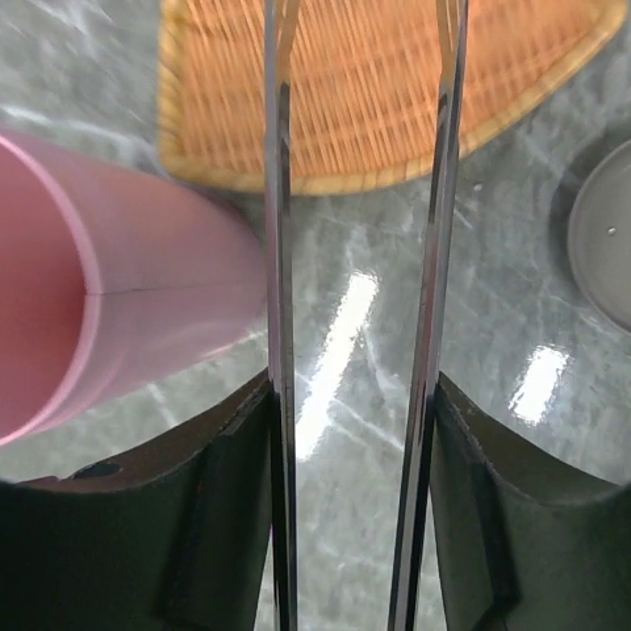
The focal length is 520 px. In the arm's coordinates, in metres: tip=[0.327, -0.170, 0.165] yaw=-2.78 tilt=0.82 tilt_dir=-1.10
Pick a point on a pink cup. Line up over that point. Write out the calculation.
Pink cup: at (105, 276)
Going straight down, the gripper lands at: (398, 333)
Error right in the picture ≈ -0.074 m
Error up in the picture ≈ 0.029 m
Picture right, in the arm's axes = (cos(yaw), sin(yaw)) = (cos(-2.78), sin(-2.78)) = (-0.935, -0.354)
Picture up, in the arm's axes = (-sin(yaw), cos(yaw)) = (0.354, -0.935)
Move = error right × picture right + error up × picture up = -0.074 × (-0.935, -0.354) + 0.029 × (0.354, -0.935) = (0.079, -0.001) m
New position = tip + move = (0.327, -0.170) + (0.079, -0.001) = (0.406, -0.171) m
Length of the move = √(0.079² + (-0.001)²) = 0.079 m
Lined up to begin with (within 0.02 m)? 0.079 ≥ 0.02, so no
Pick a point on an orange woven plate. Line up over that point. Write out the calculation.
Orange woven plate: at (366, 58)
Going straight down, the gripper lands at: (398, 333)
Error right in the picture ≈ -0.018 m
Error up in the picture ≈ 0.149 m
Picture right, in the arm's axes = (cos(yaw), sin(yaw)) = (cos(-2.78), sin(-2.78)) = (-0.935, -0.354)
Picture up, in the arm's axes = (-sin(yaw), cos(yaw)) = (0.354, -0.935)
Move = error right × picture right + error up × picture up = -0.018 × (-0.935, -0.354) + 0.149 × (0.354, -0.935) = (0.070, -0.133) m
New position = tip + move = (0.327, -0.170) + (0.070, -0.133) = (0.397, -0.303) m
Length of the move = √(0.070² + (-0.133)²) = 0.150 m
Lined up to begin with (within 0.02 m)? 0.150 ≥ 0.02, so no
